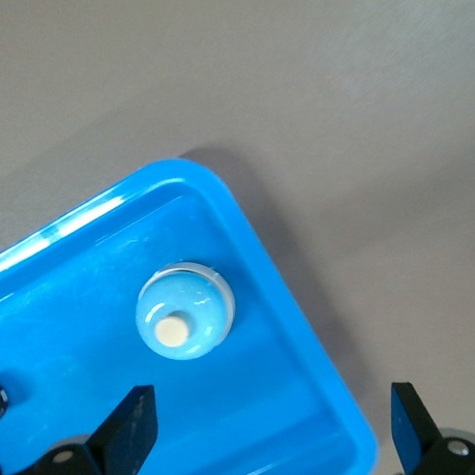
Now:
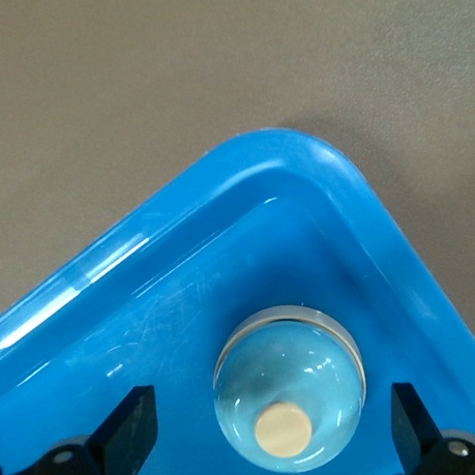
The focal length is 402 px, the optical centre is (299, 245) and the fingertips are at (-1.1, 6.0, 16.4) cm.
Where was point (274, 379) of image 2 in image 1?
[172, 304]
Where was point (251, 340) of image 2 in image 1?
[163, 281]
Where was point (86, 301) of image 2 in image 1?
[59, 247]
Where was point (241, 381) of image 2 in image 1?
[153, 304]
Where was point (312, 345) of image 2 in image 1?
[199, 287]
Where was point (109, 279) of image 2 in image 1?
[76, 235]
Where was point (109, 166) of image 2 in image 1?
[80, 160]
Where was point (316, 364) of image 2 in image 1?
[199, 299]
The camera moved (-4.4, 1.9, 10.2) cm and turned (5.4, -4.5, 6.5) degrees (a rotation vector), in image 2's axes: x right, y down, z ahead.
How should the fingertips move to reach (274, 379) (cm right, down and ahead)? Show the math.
Match in image 1: (172, 304)
Lens distortion: small
Corrected for the turn = (172, 304) rotated by (-5.4, 4.5, -6.5) degrees = (213, 354)
Shift in x = 213 - 274 = -61 px
Pixels from centre = 213 - 299 = -86 px
Depth = (focal length * move right - pixels from centre * move ahead) / shift = (402 * (-4.4) - (-86) * 10.2) / (-61) = (-1768.8 - (-877.2)) / (-61) = -891.6 / (-61) = 14.6 cm
Right of the camera = (x - centre x) * depth / focal length = (274 - 299) * 14.6 / 402 = -0.9 cm
Down from the camera = (y - centre y) * depth / focal length = (379 - 245) * 14.6 / 402 = 4.9 cm
From the fingertips = (right, down, depth) - fingertips = (-0.9, 4.9, 14.6) - (-1.1, 6.0, 16.4) = (0.2, -1.1, -1.8) cm
Between the fingers? maybe
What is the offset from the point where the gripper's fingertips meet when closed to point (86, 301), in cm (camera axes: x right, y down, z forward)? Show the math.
Match in image 1: (59, 247)
Lens distortion: small, but the point shifts too little to triangulate reliably
Depth ≈ 14.9 cm
Right of the camera = (x - centre x) * depth / focal length = (86 - 299) * 14.9 / 402 = -7.9 cm
Down from the camera = (y - centre y) * depth / focal length = (301 - 245) * 14.9 / 402 = 2.1 cm
From the fingertips = (right, down, depth) - fingertips = (-7.9, 2.1, 14.9) - (-1.1, 6.0, 16.4) = (-6.8, -3.9, -1.5) cm
Between the fingers? no
